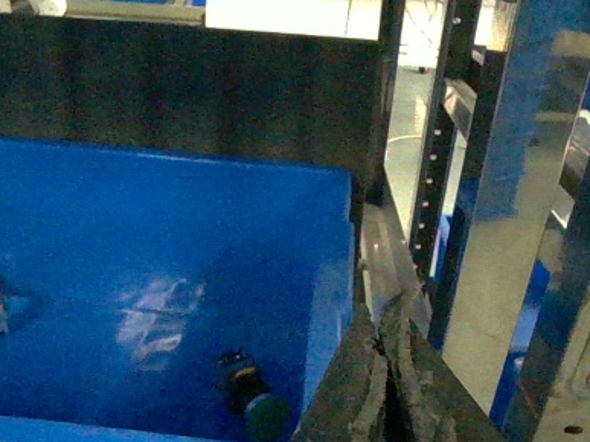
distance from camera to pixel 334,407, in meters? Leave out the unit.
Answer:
0.076
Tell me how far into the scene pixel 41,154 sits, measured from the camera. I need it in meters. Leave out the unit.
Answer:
0.554
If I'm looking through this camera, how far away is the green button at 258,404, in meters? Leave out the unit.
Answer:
0.463
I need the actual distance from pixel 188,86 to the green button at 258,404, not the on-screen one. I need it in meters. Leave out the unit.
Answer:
0.269
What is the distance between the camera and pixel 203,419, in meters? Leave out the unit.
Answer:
0.490
